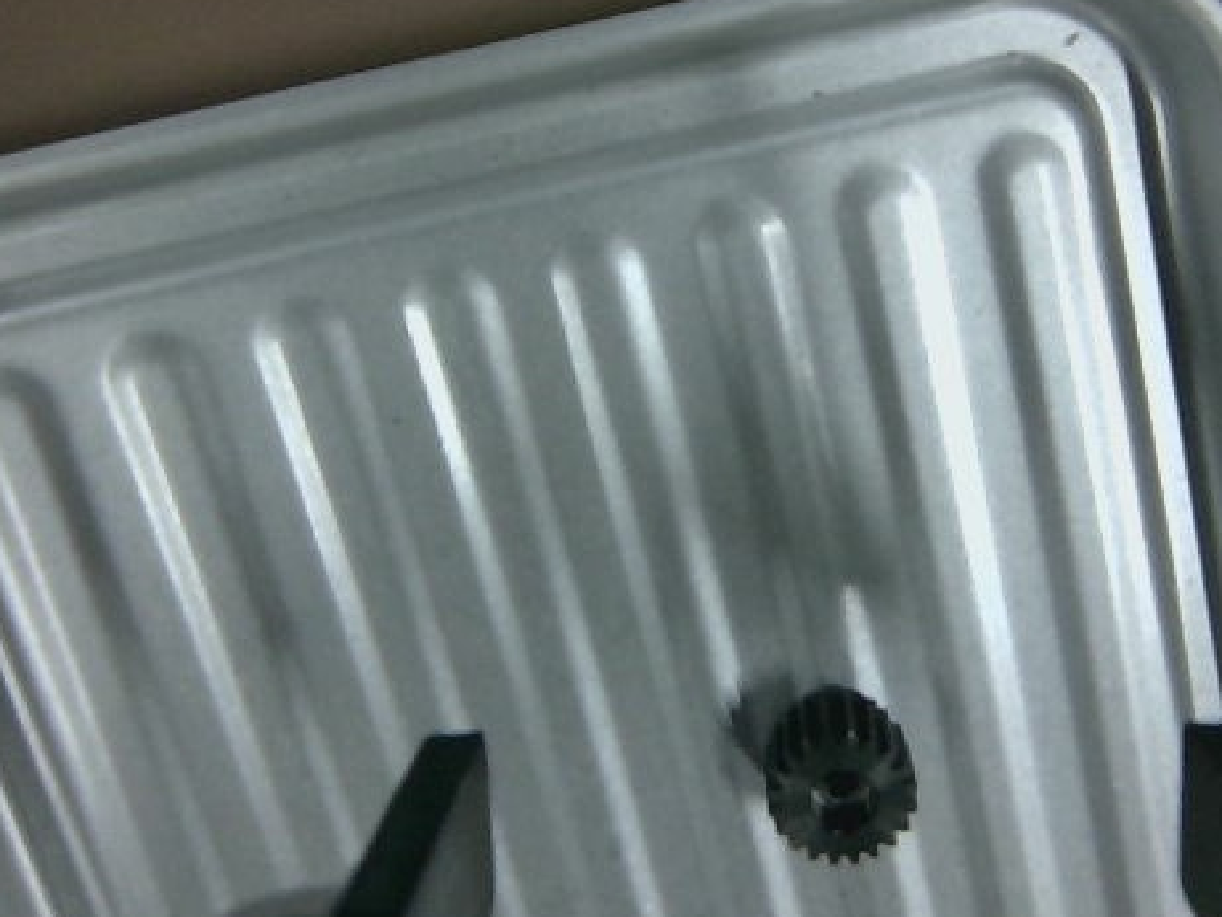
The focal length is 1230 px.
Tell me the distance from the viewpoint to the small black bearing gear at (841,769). 174 mm.
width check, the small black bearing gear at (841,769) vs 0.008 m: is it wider Yes.
